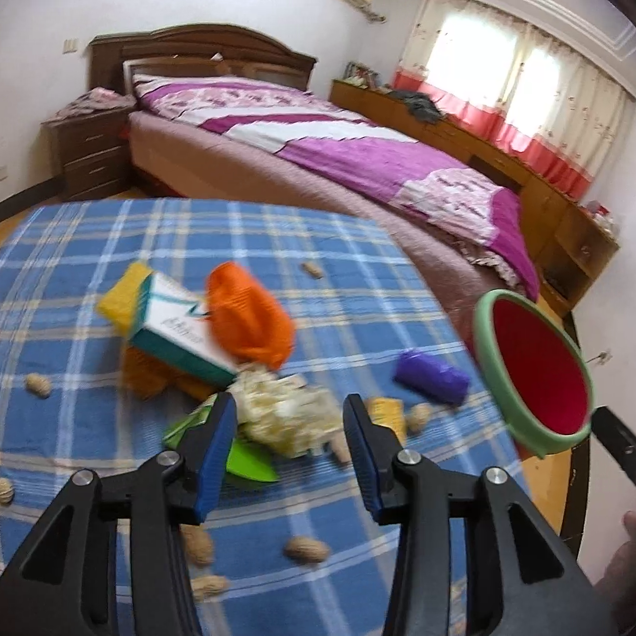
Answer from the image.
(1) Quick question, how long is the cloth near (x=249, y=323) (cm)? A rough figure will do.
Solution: ~8 cm
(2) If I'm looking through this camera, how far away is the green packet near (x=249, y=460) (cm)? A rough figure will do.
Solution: ~16 cm
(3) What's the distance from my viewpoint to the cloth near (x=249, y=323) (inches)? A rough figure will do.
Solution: ~7 in
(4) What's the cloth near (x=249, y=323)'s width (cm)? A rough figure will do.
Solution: ~5 cm
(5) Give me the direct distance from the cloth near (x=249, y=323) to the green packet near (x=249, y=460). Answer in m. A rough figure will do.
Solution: ~0.08 m
